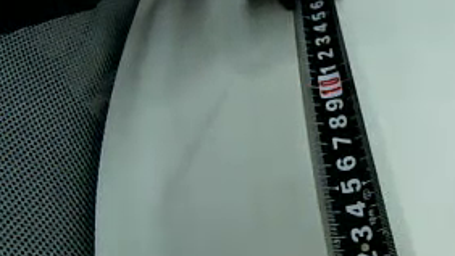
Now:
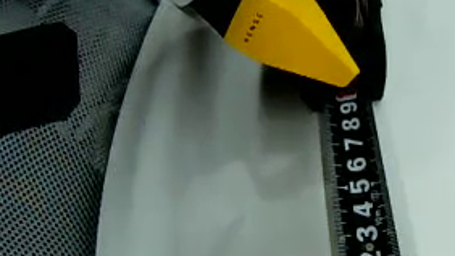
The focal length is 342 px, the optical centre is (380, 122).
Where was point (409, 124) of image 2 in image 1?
[366, 19]
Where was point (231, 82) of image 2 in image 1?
[220, 10]
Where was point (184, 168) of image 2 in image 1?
[180, 77]
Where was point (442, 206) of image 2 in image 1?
[396, 74]
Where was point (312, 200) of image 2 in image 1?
[287, 80]
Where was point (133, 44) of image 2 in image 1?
out of view
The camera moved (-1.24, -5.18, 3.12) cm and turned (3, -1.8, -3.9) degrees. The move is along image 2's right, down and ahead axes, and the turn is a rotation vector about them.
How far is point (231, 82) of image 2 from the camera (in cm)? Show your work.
Same point in image 1: (220, 10)
Lens distortion: too large to triangulate
Depth ≈ 18.9 cm
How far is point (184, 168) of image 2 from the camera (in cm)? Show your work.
Same point in image 1: (180, 77)
Lens distortion: too large to triangulate
Depth ≈ 16.3 cm
